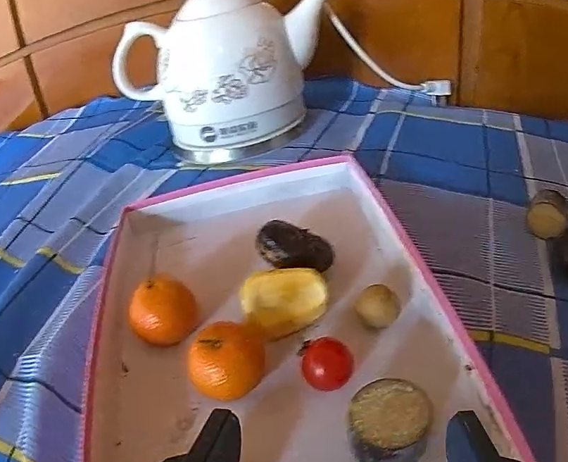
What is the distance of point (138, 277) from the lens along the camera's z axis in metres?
0.299

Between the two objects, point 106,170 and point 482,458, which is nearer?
point 482,458

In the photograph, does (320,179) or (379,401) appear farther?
(320,179)

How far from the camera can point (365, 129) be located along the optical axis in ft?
1.496

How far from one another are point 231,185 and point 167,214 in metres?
0.057

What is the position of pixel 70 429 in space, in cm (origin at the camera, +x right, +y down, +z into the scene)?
(-12.6, 10.5, 20.7)

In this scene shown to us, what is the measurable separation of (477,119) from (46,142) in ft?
2.128

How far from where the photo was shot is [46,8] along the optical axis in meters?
0.621

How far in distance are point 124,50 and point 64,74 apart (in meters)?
0.385

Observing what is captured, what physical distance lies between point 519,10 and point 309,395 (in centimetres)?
49.7

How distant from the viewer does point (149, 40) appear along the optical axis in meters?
0.623

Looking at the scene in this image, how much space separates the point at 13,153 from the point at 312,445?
2.330 ft

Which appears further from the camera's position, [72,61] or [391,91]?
[72,61]

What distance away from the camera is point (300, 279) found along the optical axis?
0.229 metres

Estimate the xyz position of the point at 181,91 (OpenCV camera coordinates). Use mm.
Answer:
(-103, -138, 404)

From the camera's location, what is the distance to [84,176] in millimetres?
451

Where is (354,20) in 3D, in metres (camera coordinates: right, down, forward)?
(0.081, -0.277, 0.510)

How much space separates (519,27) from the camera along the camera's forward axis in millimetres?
436

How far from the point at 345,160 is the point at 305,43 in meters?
0.160

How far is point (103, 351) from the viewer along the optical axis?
227 mm

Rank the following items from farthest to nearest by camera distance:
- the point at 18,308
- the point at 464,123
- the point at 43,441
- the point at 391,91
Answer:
the point at 391,91, the point at 464,123, the point at 18,308, the point at 43,441

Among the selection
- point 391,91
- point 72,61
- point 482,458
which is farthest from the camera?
point 72,61

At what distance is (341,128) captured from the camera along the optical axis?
1.523ft
